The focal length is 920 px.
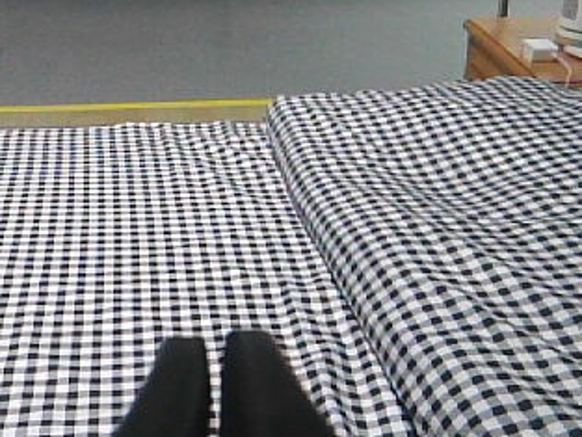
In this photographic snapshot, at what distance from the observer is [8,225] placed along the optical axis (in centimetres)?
117.2

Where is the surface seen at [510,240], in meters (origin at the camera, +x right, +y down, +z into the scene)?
(0.230, 0.023, 1.001)

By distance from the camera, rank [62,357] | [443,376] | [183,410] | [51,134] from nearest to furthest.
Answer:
[183,410] < [443,376] < [62,357] < [51,134]

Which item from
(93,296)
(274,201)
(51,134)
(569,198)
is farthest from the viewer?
(51,134)

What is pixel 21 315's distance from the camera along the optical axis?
96.5 centimetres

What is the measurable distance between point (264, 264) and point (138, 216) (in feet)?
0.656

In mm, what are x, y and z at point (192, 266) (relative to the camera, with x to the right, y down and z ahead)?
(-113, 56, 1055)

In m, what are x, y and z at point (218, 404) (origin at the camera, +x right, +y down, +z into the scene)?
(-0.063, 0.161, 0.808)

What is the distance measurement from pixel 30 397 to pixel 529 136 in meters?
0.731

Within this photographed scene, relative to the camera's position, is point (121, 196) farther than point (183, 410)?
Yes

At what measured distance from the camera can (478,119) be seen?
50.96 inches

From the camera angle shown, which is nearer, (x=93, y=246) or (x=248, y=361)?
(x=248, y=361)

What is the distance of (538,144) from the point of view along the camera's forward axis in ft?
3.986

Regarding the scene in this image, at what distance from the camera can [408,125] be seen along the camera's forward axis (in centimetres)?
130.8

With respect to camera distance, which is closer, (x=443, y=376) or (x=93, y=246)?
(x=443, y=376)

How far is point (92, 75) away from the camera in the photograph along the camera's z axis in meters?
3.326

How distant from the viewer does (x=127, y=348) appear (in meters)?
0.909

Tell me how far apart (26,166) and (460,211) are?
618 millimetres

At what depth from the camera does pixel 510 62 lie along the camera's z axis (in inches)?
75.07

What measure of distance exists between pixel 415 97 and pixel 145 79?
2.051 meters

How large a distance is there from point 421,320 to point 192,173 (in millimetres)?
523

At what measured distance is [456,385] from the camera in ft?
2.547

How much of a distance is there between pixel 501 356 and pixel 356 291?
0.683ft
